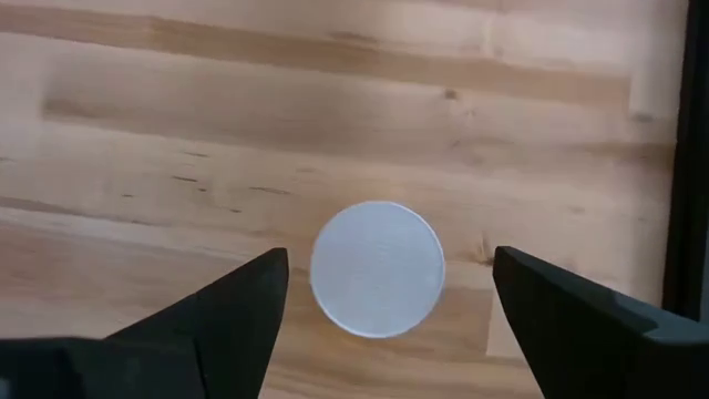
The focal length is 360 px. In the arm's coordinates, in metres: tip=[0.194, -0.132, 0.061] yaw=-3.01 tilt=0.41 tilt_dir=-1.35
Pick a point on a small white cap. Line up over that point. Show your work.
Small white cap: at (378, 262)
Where the gripper would land: (395, 258)
Gap right in the picture ≈ -0.005 m
Gap up in the picture ≈ -0.001 m
Picture right, in the arm's axes = (cos(yaw), sin(yaw)) = (cos(-3.01), sin(-3.01)) = (-0.991, -0.131)
Picture up, in the arm's axes = (-sin(yaw), cos(yaw)) = (0.131, -0.991)
Move = gap right × picture right + gap up × picture up = -0.005 × (-0.991, -0.131) + (-0.001) × (0.131, -0.991) = (0.005, 0.002) m
New position = tip + move = (0.194, -0.132) + (0.005, 0.002) = (0.199, -0.130) m
Distance to move = √(0.005² + 0.002²) = 0.005 m
Lined up before the move (within 0.02 m)? 0.005 < 0.02, so yes
